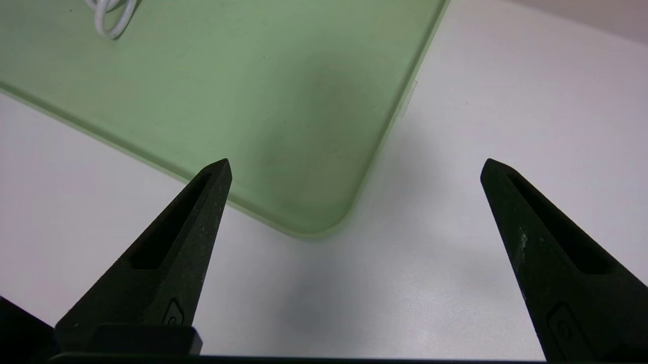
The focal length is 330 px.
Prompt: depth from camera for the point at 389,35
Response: 24.8 cm

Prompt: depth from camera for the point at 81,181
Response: 25.9 cm

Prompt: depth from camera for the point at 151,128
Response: 25.8 cm

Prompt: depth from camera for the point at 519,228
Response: 9.1 cm

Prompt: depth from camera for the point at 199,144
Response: 25.2 cm

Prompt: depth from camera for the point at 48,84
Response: 27.2 cm

